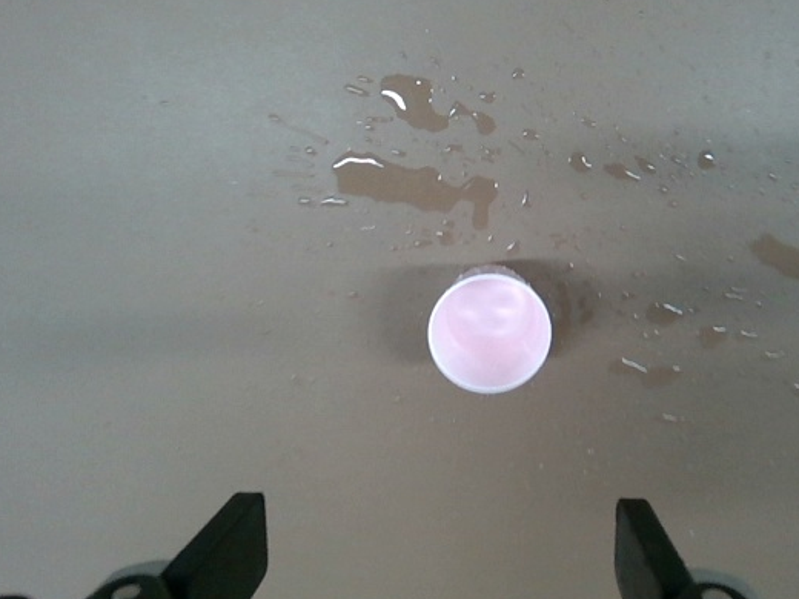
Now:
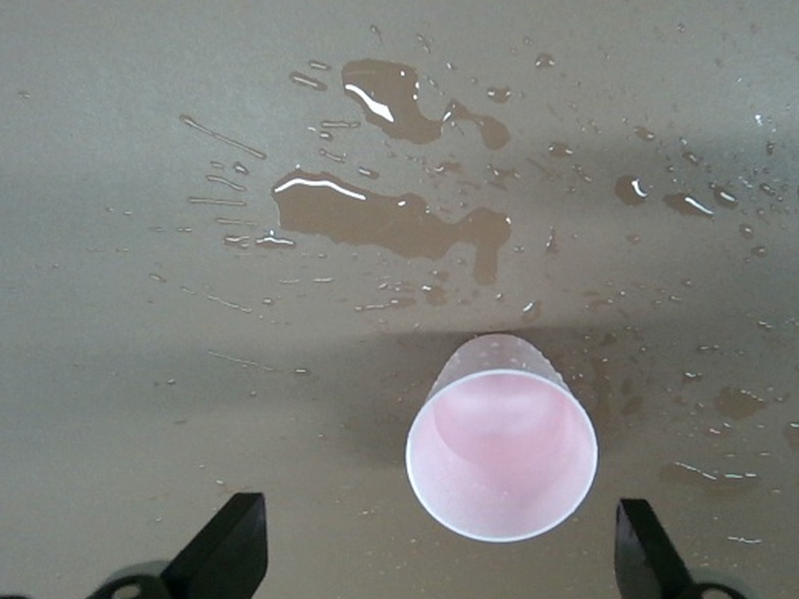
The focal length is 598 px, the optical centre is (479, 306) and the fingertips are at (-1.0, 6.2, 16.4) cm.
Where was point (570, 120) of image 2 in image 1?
[537, 114]
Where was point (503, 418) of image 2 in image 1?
[494, 324]
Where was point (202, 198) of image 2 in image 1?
[283, 172]
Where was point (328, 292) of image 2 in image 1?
[371, 237]
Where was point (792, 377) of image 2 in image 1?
[700, 295]
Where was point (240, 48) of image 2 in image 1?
[311, 69]
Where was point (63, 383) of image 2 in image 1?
[184, 306]
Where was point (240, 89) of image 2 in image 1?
[310, 97]
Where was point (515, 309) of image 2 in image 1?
[502, 247]
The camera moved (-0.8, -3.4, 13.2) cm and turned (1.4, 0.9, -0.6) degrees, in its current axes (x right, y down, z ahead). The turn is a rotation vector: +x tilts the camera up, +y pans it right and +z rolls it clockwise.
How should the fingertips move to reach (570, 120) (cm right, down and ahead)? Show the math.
Same point in image 1: (537, 114)
Lens distortion: small
Without the rotation = (537, 114) rotated by (-1.4, -0.9, 0.6) degrees = (529, 131)
Disparity in x = 529 − 570 = -41 px
Pixels from centre = 529 − 479 = 50 px
Depth = (focal length × move right − pixels from centre × move ahead) ÷ disparity = (598 × (-0.8) − 50 × 13.2) ÷ (-41) = (-478.4 − 660) ÷ (-41) = -1138.4 ÷ (-41) = 27.8 cm
Right of the camera = (x − centre x) × depth ÷ focal length = (570 − 479) × 27.8 ÷ 598 = 4.2 cm
Down from the camera = (y − centre y) × depth ÷ focal length = (120 − 306) × 27.8 ÷ 598 = -8.6 cm
Offset = (right, down, depth) − fingertips = (4.2, -8.6, 27.8) − (-1.0, 6.2, 16.4) = (5.2, -14.8, 11.4) cm
Between the fingers? no
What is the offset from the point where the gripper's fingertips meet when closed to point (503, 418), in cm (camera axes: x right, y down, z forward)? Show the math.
Same point in image 1: (494, 324)
Lens distortion: small
Without the rotation = (494, 324) rotated by (-1.4, -0.9, 0.6) degrees = (484, 339)
Disparity in y = 339 − 418 = -79 px
Pixels from centre = 339 − 306 = 33 px
Depth = (focal length × move down − pixels from centre × move ahead) ÷ disparity = (598 × (-3.4) − 33 × 13.2) ÷ (-79) = (-2033.2 − 435.6) ÷ (-79) = -2468.8 ÷ (-79) = 31.3 cm
Right of the camera = (x − centre x) × depth ÷ focal length = (503 − 479) × 31.3 ÷ 598 = 1.3 cm
Down from the camera = (y − centre y) × depth ÷ focal length = (418 − 306) × 31.3 ÷ 598 = 5.9 cm
Offset = (right, down, depth) − fingertips = (1.3, 5.9, 31.3) − (-1.0, 6.2, 16.4) = (2.3, -0.3, 14.9) cm
Between the fingers? no
